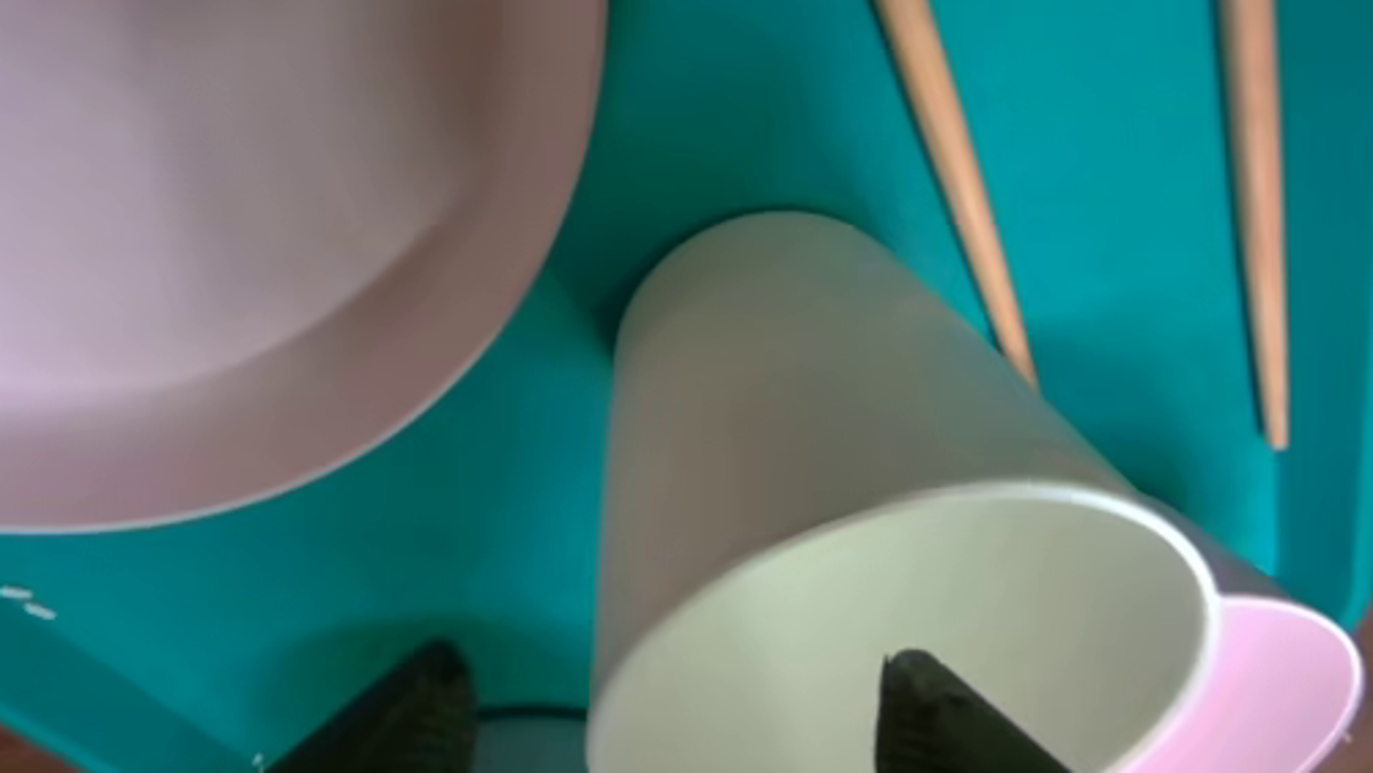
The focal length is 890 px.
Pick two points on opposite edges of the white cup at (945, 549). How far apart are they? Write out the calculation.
Actual span ≈ 6.7 cm
Edge pixels: (606, 527), (1205, 567)
Apparent span = √((1205 − 606)² + (567 − 527)²) = 600 px
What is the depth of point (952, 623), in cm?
13.5
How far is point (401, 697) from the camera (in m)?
0.08
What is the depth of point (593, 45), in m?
0.12
